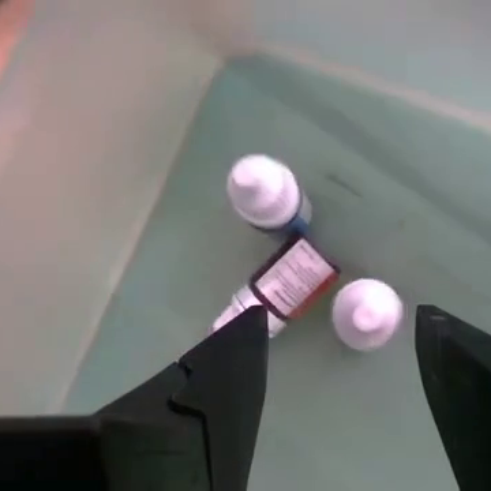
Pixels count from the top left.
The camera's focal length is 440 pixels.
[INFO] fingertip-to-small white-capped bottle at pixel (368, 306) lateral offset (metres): right by 0.007
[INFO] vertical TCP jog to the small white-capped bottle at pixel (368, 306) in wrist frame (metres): up by 0.003
